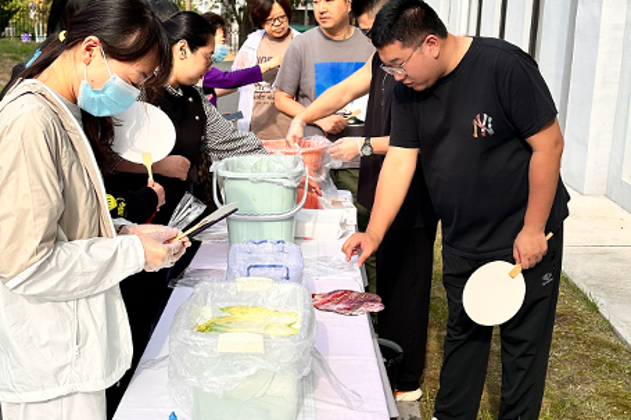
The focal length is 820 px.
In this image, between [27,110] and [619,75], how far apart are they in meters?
7.09

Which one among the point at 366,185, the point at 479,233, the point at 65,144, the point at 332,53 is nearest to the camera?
the point at 65,144

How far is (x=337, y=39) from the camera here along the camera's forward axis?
4976 millimetres

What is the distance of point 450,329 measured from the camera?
3224 mm

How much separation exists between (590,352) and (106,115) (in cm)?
324

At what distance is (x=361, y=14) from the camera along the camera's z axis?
14.6 feet

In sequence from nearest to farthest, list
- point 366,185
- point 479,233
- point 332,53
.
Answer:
point 479,233, point 366,185, point 332,53

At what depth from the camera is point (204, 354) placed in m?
1.94

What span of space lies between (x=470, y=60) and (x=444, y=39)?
0.39 ft

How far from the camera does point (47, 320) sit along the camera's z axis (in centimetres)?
202

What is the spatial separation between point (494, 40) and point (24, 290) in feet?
5.97

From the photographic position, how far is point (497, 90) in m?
2.78

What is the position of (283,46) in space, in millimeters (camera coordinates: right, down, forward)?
(-246, -1260, 6303)

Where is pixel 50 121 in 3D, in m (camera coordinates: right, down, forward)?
(-0.62, -0.21, 1.90)

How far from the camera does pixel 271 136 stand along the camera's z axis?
5745mm

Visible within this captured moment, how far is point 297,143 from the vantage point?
411 centimetres

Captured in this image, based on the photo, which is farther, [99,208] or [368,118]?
[368,118]

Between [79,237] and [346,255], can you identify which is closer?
[79,237]

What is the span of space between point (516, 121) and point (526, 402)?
1.08m

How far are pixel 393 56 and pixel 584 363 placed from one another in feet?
7.83

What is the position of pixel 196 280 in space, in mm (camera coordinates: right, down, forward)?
(-446, 264, 3056)

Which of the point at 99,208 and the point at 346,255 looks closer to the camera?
the point at 99,208

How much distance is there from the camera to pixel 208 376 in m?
1.95
